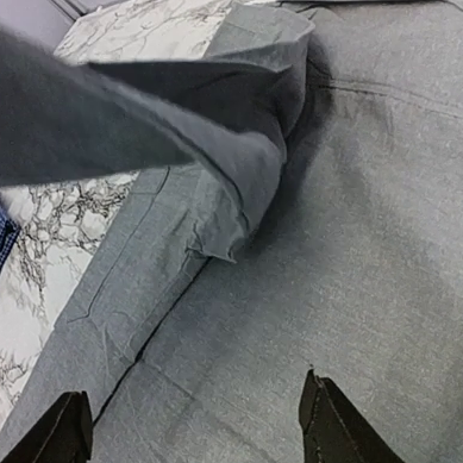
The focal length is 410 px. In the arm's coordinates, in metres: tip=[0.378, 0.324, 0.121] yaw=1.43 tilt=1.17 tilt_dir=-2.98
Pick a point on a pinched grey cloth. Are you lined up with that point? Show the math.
Pinched grey cloth: at (364, 144)
Where the gripper would land if lowered vertically: (317, 423)
Error right in the image ≈ 0.056 m
Error up in the image ≈ 0.139 m
Image right, in the arm's axes = (cos(yaw), sin(yaw)) = (cos(1.43), sin(1.43)) = (0.140, 0.990)
Image up, in the arm's axes = (-sin(yaw), cos(yaw)) = (-0.990, 0.140)
Move = error right · image right + error up · image up = 0.056 · (0.140, 0.990) + 0.139 · (-0.990, 0.140) = (-0.130, 0.075) m
New position = tip + move = (0.378, 0.324) + (-0.130, 0.075) = (0.248, 0.399) m
Length of the move = √((-0.130)² + 0.075²) = 0.150 m
Lined up (within 0.02 m)? 0.150 ≥ 0.02, so no
